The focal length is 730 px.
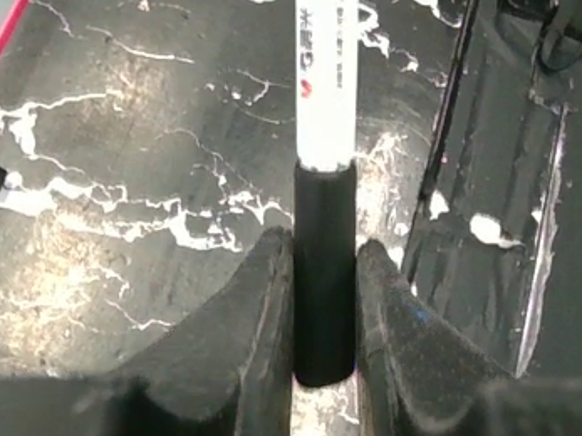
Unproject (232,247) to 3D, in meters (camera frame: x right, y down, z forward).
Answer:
(-0.027, 0.013, 0.347)

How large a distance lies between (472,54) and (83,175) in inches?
8.49

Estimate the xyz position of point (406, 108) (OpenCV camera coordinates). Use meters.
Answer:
(0.062, -0.058, 0.379)

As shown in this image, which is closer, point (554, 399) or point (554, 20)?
point (554, 399)

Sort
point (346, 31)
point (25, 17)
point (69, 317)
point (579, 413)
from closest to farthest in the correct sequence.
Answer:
point (579, 413), point (346, 31), point (69, 317), point (25, 17)

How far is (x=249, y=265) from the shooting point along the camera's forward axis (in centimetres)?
12.5

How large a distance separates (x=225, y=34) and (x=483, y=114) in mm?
145

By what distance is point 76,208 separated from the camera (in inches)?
13.34

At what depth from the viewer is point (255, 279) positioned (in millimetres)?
117

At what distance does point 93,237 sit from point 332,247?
23.3 cm

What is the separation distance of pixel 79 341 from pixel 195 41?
0.507 feet

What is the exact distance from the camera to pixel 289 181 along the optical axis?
0.359 meters

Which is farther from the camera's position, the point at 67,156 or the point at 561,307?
the point at 561,307

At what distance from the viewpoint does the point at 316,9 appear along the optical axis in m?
0.110

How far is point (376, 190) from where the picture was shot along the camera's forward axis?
14.41 inches

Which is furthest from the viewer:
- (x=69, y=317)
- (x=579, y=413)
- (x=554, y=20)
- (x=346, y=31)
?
(x=554, y=20)

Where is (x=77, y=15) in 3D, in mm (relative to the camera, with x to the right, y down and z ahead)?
(-105, -100, 358)

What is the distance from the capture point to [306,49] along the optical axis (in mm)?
112

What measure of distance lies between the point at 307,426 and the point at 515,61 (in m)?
0.226

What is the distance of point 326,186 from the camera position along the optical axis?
122mm

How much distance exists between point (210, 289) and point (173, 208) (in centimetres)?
4.2

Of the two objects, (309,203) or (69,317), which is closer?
(309,203)

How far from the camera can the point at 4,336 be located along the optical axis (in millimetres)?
323
